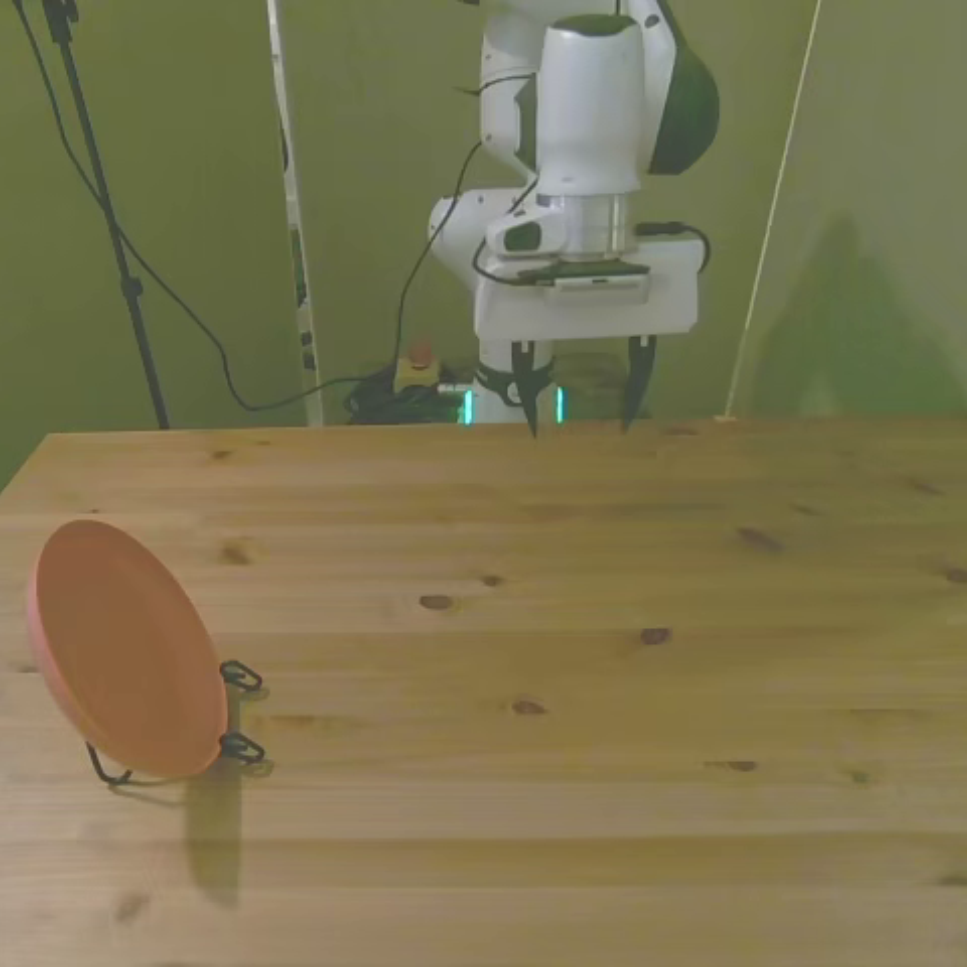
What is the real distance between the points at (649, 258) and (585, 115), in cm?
13.4
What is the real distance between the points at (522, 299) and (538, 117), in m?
0.14
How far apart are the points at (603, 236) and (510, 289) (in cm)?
9.0
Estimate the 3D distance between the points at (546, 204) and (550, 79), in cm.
9.2
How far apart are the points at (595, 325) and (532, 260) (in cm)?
8.3
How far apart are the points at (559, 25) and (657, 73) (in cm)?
12.2
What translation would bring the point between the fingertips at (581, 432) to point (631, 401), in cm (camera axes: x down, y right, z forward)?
-2.6, 4.1, -2.8
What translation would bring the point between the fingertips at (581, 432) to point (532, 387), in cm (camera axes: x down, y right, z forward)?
-4.0, -5.2, -2.9
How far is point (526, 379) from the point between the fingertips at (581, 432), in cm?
8.1
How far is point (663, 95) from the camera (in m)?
0.67
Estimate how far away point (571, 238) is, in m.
0.65
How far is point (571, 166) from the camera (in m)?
0.63
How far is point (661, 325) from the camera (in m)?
0.69
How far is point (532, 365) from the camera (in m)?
0.72
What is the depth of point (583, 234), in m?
0.64
